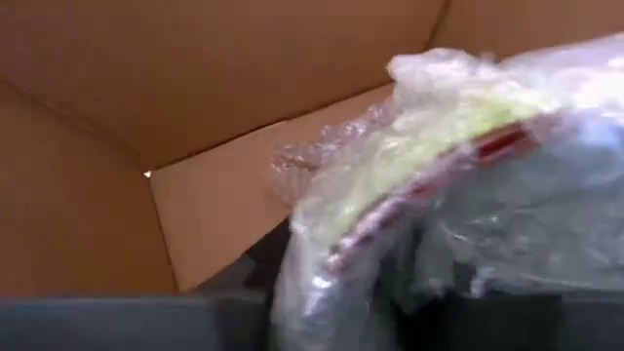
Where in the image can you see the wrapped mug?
[440,167]

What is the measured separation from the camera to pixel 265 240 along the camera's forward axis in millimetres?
82

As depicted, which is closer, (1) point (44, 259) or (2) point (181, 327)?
(2) point (181, 327)

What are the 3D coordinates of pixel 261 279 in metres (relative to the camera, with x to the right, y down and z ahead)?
(-0.010, 0.020, 0.063)

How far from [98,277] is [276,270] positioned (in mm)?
122

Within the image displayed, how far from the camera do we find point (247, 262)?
2.72 inches

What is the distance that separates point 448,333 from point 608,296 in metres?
0.033

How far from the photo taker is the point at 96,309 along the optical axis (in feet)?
0.110

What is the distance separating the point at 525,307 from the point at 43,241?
6.18 inches

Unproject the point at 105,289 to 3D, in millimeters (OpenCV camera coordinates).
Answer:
(-96, 52, 146)

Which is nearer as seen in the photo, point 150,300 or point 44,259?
point 150,300

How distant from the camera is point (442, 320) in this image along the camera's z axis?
0.210 feet

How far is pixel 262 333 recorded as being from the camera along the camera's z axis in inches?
2.18

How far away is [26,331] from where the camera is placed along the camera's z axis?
34 millimetres

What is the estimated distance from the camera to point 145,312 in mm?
34

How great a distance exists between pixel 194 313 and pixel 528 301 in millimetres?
43

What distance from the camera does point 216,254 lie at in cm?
20.6
